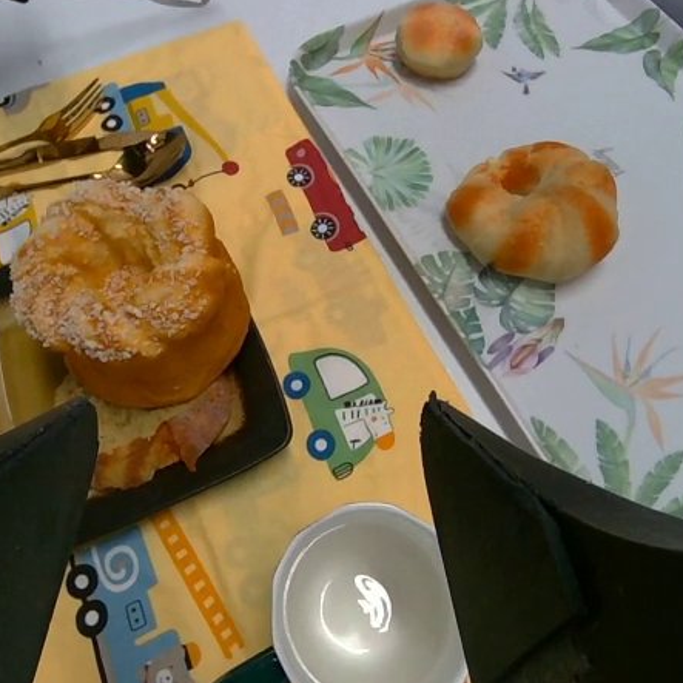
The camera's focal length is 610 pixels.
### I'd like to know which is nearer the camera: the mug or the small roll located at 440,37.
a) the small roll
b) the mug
b

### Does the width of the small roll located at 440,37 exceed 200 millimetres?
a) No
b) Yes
a

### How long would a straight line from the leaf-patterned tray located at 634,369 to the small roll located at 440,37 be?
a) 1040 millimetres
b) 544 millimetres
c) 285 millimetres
c

